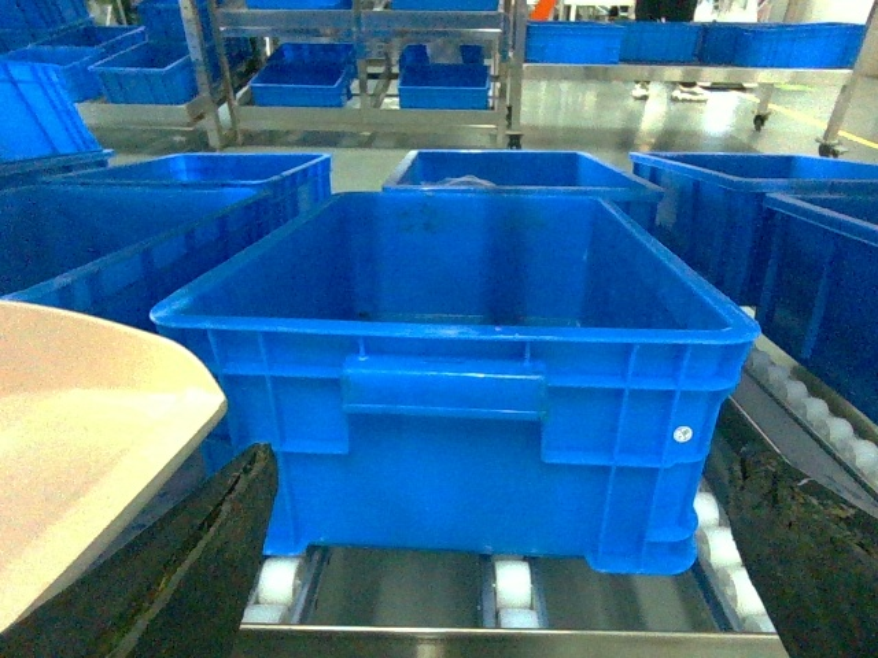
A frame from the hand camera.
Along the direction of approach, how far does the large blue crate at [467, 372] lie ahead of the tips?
Along the tool axis, the large blue crate at [467, 372] sits beyond the tool tip by 14.9cm.
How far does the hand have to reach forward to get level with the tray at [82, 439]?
Only counting the approach direction, the tray at [82, 439] is forward of the fingertip plane by 11.9cm.
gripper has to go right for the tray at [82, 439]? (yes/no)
No
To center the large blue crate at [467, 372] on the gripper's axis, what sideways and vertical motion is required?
The in-plane displacement from the gripper axis to the large blue crate at [467, 372] amounts to 0.3cm to the left and 7.8cm down.
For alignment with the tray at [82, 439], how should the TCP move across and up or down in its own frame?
Aligning the claw with the tray at [82, 439] in the gripper frame takes 18.3cm to the left and 9.8cm down.
